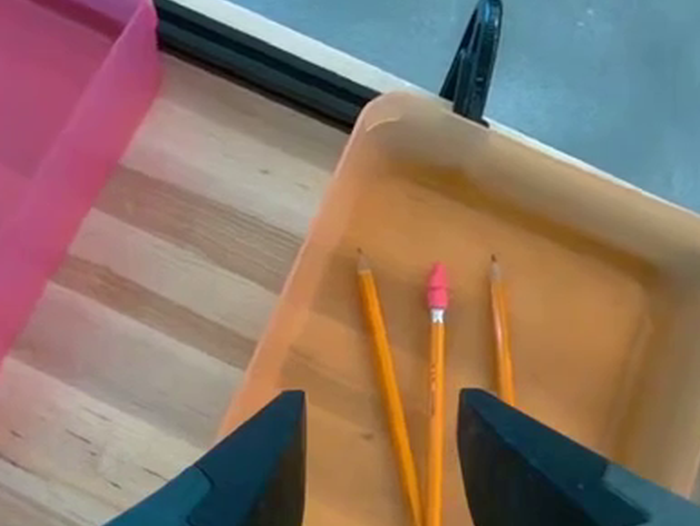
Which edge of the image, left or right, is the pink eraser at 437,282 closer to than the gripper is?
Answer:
right
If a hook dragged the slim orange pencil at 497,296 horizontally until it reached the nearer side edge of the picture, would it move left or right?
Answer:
right
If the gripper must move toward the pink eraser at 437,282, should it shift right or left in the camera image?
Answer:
right
